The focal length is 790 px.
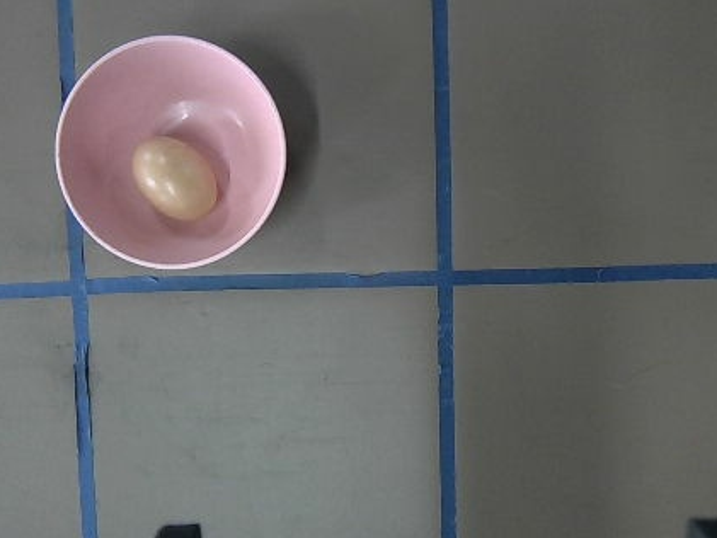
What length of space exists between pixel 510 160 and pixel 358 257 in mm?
115

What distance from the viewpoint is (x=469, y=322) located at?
0.51 meters

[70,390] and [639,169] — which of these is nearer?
[639,169]

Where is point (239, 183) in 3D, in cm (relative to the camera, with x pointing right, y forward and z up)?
(-7.6, 50.2, 5.5)

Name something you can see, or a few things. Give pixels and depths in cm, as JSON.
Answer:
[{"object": "pink bowl", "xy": [109, 188], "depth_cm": 49.6}]

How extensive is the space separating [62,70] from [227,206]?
0.463 feet

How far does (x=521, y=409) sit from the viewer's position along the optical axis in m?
0.51

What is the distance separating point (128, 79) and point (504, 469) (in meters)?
0.34

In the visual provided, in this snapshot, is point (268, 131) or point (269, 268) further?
point (269, 268)

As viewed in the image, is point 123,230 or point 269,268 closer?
point 123,230

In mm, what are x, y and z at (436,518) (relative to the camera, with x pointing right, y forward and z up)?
(52, 521, -164)

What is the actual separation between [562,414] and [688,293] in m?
0.11

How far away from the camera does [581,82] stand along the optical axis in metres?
0.49

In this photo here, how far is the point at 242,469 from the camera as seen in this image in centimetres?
52.7

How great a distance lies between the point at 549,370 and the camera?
50.9cm

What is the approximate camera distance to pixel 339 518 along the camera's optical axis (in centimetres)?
52.5

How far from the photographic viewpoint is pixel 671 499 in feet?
1.67

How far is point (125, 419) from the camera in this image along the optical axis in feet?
1.74
